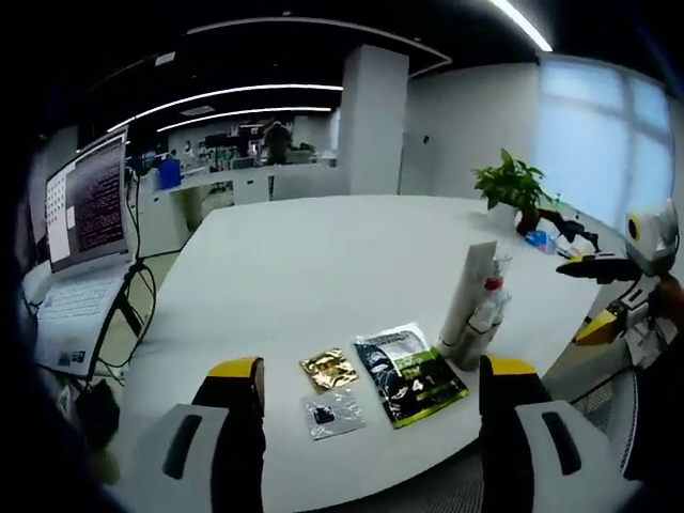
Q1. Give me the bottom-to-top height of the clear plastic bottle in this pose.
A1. I'd say 126 millimeters.

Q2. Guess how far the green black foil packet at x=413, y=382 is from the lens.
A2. 270 millimeters from the camera.

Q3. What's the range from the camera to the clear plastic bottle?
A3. I'd estimate 250 millimeters.

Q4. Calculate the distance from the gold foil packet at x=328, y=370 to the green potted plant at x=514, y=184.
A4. They're about 1032 millimeters apart.

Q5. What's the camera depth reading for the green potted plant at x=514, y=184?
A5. The depth is 812 millimeters.

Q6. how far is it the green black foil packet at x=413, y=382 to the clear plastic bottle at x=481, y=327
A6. They're about 116 millimeters apart.

